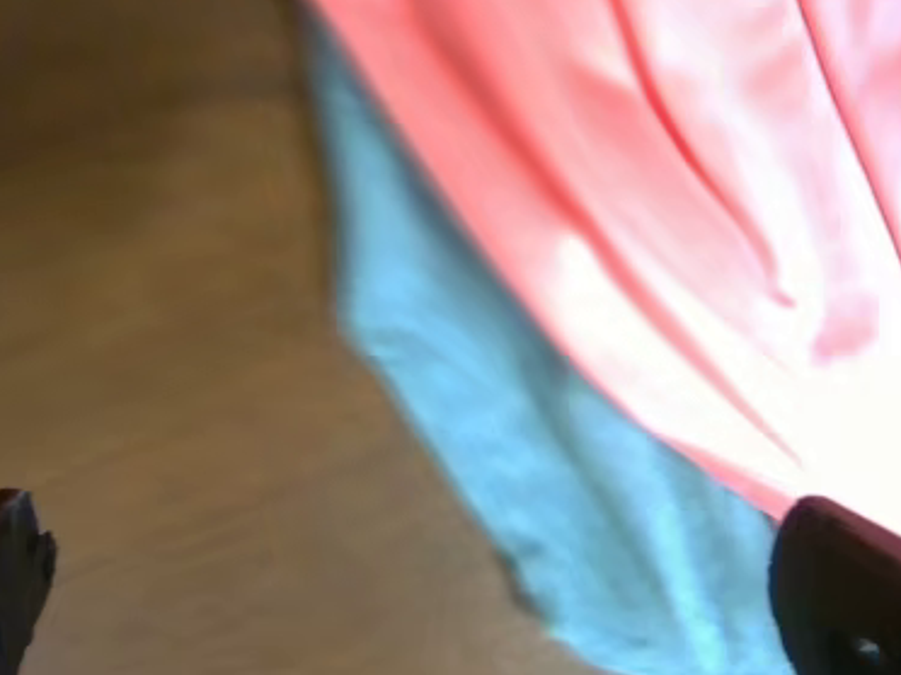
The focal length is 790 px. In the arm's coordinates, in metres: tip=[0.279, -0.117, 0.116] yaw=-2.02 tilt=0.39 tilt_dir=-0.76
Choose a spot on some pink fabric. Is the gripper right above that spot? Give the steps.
Pink fabric: pixel (771, 52)
Where the gripper would land: (351, 346)
Gap right in the image ≈ 0.101 m
Gap up in the image ≈ 0.079 m
Image right, in the arm's axes = (cos(yaw), sin(yaw)) = (cos(-2.02), sin(-2.02)) = (-0.434, -0.901)
Image up, in the arm's axes = (-sin(yaw), cos(yaw)) = (0.901, -0.434)
Move = gap right × image right + gap up × image up = 0.101 × (-0.434, -0.901) + 0.079 × (0.901, -0.434) = (0.027, -0.125) m
New position = tip + move = (0.279, -0.117) + (0.027, -0.125) = (0.306, -0.242) m
Length of the move = √(0.027² + (-0.125)²) = 0.128 m
Lined up (within 0.02 m)? 0.128 ≥ 0.02, so no
